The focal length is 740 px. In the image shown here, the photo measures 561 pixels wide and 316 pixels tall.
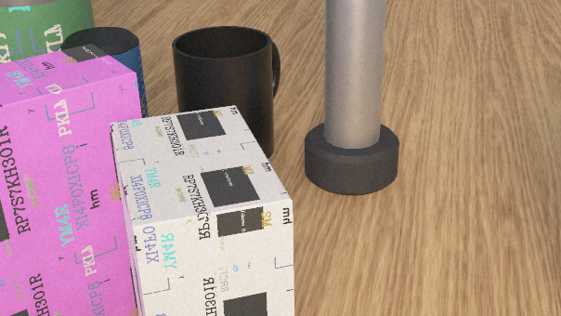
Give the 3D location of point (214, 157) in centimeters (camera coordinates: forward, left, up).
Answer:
(32.3, 2.9, 0.0)

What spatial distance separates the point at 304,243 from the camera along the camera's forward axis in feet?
1.71

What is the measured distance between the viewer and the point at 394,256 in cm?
50.3

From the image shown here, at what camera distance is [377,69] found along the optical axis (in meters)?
0.55

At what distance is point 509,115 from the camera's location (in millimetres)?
696

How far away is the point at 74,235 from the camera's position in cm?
39.5

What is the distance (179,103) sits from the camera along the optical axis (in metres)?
0.61

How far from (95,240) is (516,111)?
45.2cm

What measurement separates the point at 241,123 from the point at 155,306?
100 mm

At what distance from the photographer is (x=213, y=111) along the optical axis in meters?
0.37

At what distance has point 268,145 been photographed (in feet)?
2.06

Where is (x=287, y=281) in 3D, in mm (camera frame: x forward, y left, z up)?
(309, -3, -52)

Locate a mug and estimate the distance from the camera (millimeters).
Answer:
[229,75], 574 millimeters

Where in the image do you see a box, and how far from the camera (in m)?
(208,257), 0.292 m
